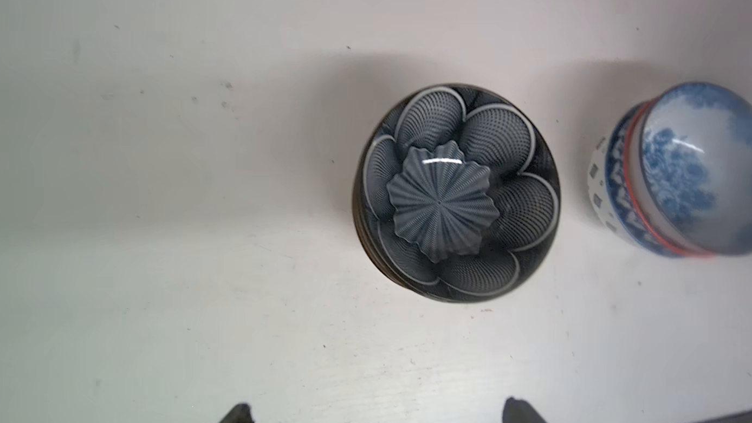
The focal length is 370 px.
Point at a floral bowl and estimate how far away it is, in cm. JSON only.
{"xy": [457, 186], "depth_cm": 24.3}
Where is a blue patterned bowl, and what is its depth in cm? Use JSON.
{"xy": [713, 166], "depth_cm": 30.0}
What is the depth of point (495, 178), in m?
0.237
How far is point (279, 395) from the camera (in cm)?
26.9
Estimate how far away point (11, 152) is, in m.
0.255
